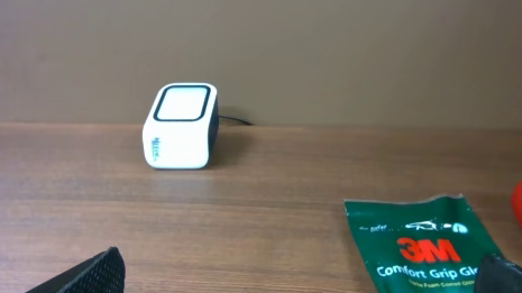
**Question:** How deep is the small white scanner box at (182,121) relative to the fingertips, in the gripper's pointing direction (cm)?
**Answer:** Approximately 38.7 centimeters

**Question:** Along the approach axis only, how far from the fingertips to the packet at (423,241) (cm)?
**Answer:** Approximately 21.1 centimeters

**Question:** Relative to the gripper, how far over to the left or right is the small white scanner box at (182,121) (cm)?
**Answer:** 16.3 centimeters to the left

**Question:** How far left/right must the TCP travel to sit in line with the packet at (423,241) (cm)?
**Answer:** 12.1 centimeters to the right

